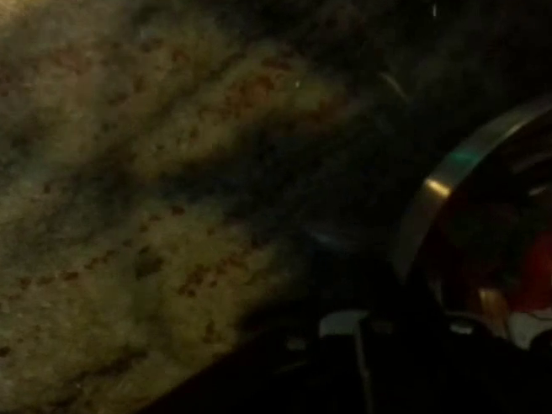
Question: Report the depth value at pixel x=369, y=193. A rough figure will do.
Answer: 9 inches

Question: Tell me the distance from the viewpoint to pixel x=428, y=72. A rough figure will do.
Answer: 8 inches

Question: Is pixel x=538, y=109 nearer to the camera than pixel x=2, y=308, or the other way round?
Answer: Pixel x=538, y=109

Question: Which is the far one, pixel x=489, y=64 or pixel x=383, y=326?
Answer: Pixel x=489, y=64

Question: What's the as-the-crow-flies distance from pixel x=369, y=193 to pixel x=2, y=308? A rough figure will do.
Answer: 5 inches

